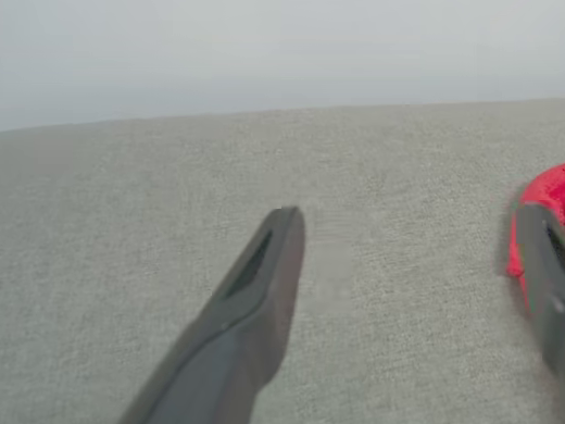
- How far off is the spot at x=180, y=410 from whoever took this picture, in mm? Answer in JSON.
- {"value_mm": 71}
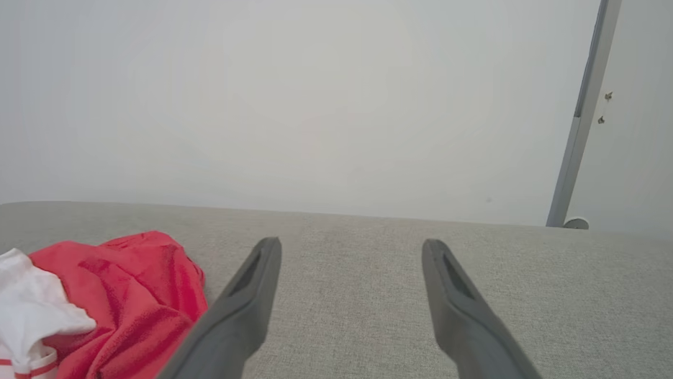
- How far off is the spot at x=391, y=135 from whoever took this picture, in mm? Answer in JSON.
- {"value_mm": 586}
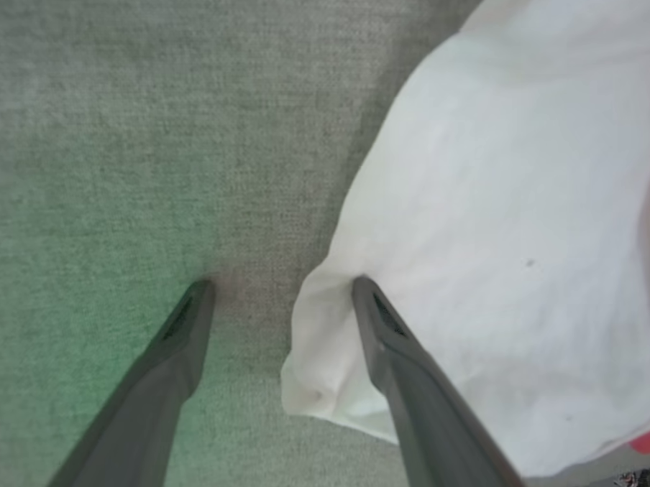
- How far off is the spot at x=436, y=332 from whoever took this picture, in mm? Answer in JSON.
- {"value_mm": 100}
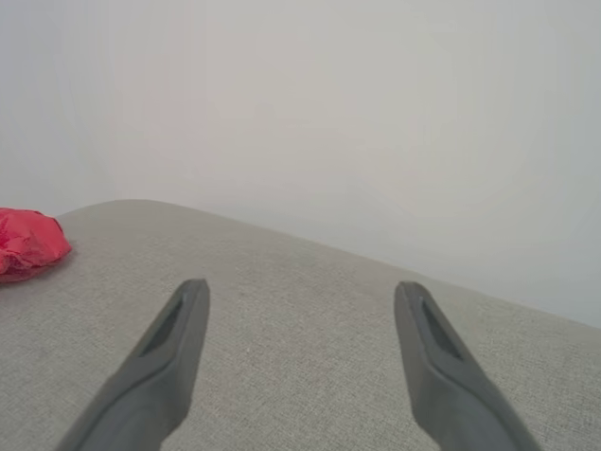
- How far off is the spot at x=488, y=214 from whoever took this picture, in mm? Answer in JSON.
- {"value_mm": 537}
